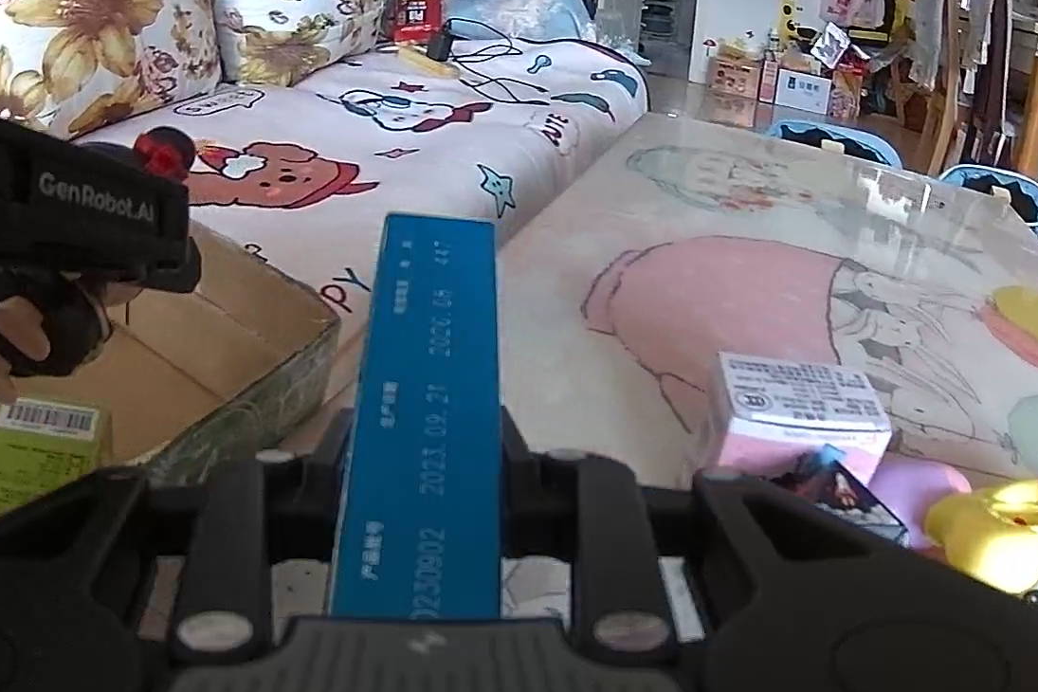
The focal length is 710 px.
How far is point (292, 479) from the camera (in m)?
0.093
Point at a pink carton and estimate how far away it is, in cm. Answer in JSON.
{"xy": [800, 415], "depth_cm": 21.0}
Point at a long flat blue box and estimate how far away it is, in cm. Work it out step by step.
Pixel: (435, 401)
Edge pixels: (354, 414), (500, 418)
Span in pixels = √((500 - 354)² + (418 - 414)²) = 146 px
True span ≈ 2.2 cm
Depth = focal length · true span / span in pixels = 710 · 2.2 / 146 = 10.7 cm
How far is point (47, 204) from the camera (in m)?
0.106
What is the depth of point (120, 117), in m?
0.951
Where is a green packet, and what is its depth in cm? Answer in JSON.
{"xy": [37, 463], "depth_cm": 20.8}
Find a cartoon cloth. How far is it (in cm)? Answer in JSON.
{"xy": [810, 211], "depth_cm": 59.4}
